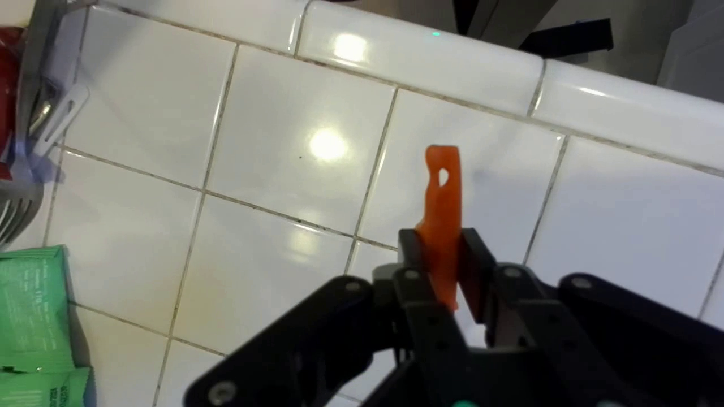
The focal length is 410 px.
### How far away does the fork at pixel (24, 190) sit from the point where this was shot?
30.3 centimeters

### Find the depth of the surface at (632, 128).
25.5 centimeters

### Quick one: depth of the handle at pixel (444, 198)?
16.0 centimeters

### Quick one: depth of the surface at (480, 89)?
26.3 centimeters

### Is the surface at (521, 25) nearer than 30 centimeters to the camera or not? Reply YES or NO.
NO

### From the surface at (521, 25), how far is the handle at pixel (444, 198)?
71.8 centimeters

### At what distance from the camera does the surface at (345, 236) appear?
28.2 centimeters

